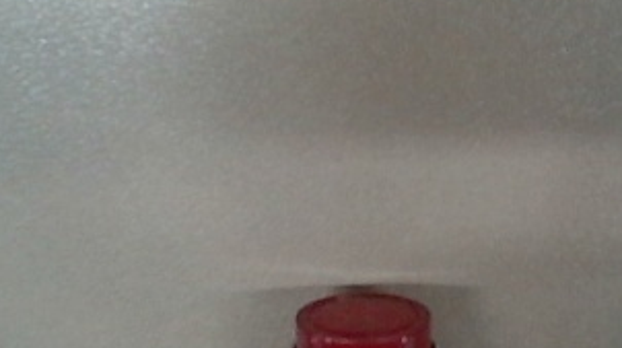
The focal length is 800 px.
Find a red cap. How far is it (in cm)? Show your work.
Pixel: (355, 334)
Edge pixels: (297, 335), (431, 335)
Apparent size = 431 - 297 = 134 px
Real size: about 2.2 cm
Depth = focal length * real size / apparent size = 800 * 2.2 / 134 = 13.1 cm
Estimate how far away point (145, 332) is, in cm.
15.4
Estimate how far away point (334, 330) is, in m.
0.13
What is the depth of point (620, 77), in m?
0.15
